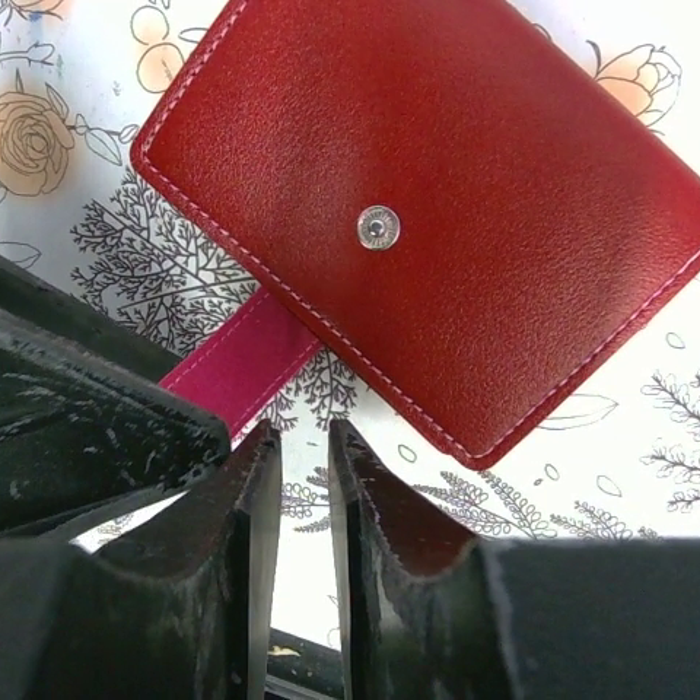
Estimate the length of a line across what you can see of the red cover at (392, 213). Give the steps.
Physical size ≈ 7.0 cm
Edges: (299, 316), (549, 44)
Size in the image = sqrt((549 - 299)^2 + (316 - 44)^2) = 369 px
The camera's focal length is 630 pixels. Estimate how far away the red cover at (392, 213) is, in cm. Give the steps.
Distance = focal length * physical size / size in the image = 630 * 7.0 / 369 = 12.0 cm
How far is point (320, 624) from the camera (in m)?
0.174
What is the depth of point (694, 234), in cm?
11.6
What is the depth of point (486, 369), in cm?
12.8
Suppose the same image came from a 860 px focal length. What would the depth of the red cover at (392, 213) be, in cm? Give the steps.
Distance = focal length * physical size / size in the image = 860 * 7.0 / 369 = 16.3 cm
